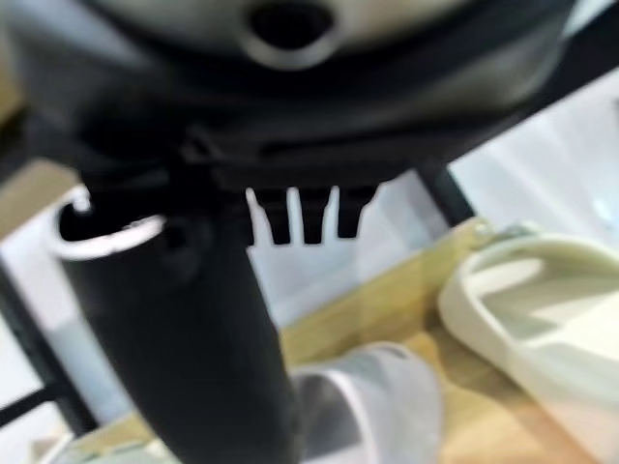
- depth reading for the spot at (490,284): 0.19 m
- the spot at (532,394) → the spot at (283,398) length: 0.14 m
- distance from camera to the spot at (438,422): 0.18 m
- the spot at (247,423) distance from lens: 0.08 m
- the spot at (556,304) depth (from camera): 0.15 m
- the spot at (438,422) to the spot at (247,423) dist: 0.15 m
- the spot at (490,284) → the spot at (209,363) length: 0.19 m
